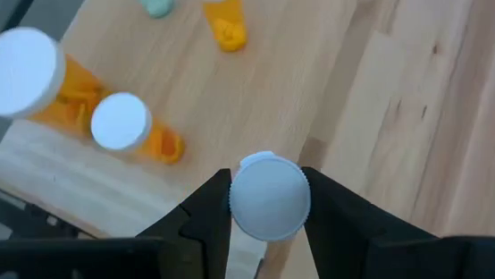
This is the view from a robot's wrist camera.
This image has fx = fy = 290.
Which piece, left or right, would the white cap at [19, 65] land in if the picture were sliced top to bottom at a point between the small pale medicine bottle at [129, 131] and the white cap at [19, 65]?
a. left
b. right
Answer: a.
Which side border of the image, left or right, has more space between it and the white cap at [19, 65]?
a. right
b. left
Answer: a.
If a robot that mixes up left and right were told to grab the one on the right in this view, which of the small pale medicine bottle at [129, 131] or the orange medicine bottle at [33, 85] would it grab?
a. the small pale medicine bottle
b. the orange medicine bottle
Answer: b.
